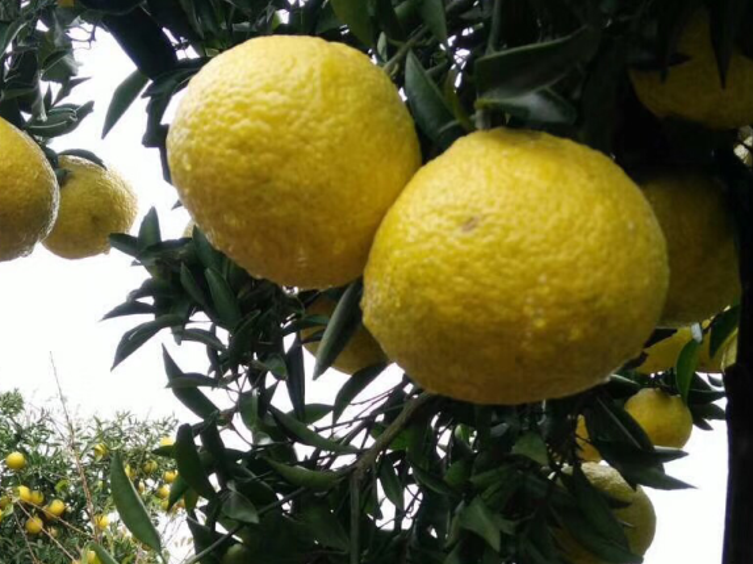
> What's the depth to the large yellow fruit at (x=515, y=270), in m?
0.453 m
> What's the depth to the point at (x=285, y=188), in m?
0.477 m
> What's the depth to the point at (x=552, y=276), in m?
0.452 m
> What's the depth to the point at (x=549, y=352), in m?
0.462 m
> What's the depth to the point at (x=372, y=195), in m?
0.488 m
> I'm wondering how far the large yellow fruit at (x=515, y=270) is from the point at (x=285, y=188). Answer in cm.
8.5 cm
